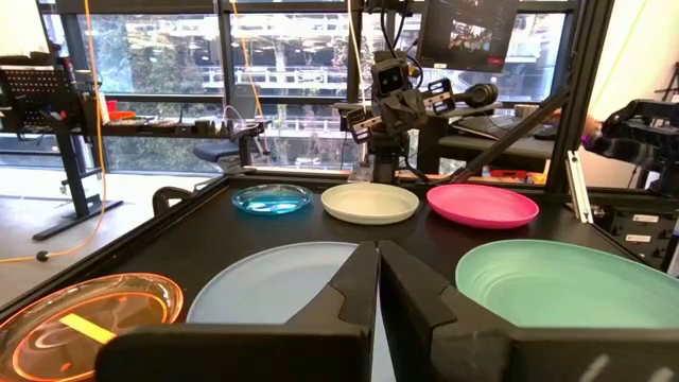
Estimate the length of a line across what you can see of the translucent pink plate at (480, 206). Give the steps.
Actual size ≈ 18.4 cm
Edges: (429, 201), (536, 213)
Size in the image = sqrt((536 - 429)^2 + (213 - 201)^2) = 108 px
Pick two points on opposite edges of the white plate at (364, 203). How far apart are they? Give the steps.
Actual size ≈ 17.6 cm
Edges: (323, 204), (418, 204)
Size in the image = 418 - 323 = 95 px
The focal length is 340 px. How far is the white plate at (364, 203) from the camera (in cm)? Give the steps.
Depth = focal length * actual size / size in the image = 340 * 17.6 / 95 = 63.0 cm
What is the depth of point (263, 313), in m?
0.352
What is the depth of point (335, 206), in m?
0.647
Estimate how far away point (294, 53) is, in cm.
297.7
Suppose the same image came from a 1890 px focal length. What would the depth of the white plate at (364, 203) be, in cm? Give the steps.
Depth = focal length * actual size / size in the image = 1890 * 17.6 / 95 = 350.1 cm
